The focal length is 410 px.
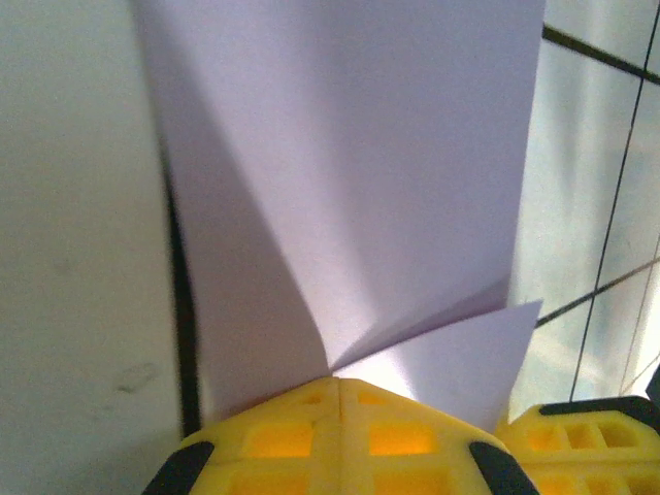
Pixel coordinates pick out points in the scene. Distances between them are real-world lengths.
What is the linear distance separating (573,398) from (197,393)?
221 millimetres

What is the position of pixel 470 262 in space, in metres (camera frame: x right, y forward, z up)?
(0.042, 0.120, -0.004)

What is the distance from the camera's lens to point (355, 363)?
98 millimetres

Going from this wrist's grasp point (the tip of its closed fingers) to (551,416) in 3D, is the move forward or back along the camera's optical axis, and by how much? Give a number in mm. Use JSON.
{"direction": "forward", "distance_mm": 59}

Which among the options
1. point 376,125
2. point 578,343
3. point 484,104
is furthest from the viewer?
point 578,343

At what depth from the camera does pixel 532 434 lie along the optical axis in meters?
0.150

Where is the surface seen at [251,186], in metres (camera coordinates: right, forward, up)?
(-0.013, 0.070, 0.011)

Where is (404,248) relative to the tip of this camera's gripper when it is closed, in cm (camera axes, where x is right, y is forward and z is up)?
(1.7, 0.6, 3.5)

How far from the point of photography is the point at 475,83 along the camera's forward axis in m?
0.102

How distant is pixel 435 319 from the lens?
0.377 ft

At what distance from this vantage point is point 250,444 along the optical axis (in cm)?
6.8

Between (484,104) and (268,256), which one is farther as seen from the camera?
(484,104)

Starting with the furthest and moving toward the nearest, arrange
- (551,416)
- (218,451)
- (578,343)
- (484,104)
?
(578,343)
(551,416)
(484,104)
(218,451)

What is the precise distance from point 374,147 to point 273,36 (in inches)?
1.19

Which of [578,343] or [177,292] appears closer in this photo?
[177,292]

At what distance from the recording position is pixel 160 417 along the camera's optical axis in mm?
69

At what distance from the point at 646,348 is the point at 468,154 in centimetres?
30.1

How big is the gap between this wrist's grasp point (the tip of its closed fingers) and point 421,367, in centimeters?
3.3

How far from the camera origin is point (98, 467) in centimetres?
6.4

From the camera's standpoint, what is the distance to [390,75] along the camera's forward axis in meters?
0.084

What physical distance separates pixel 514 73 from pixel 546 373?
0.441 ft

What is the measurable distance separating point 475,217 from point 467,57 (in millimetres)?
42

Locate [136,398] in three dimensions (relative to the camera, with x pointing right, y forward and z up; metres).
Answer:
(-0.031, 0.066, -0.024)

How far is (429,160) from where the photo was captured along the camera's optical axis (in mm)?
98

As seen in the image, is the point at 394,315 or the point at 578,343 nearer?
the point at 394,315

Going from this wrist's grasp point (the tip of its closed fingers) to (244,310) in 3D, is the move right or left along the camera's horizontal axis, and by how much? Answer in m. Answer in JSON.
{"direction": "left", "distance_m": 0.017}

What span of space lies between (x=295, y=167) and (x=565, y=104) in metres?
0.109
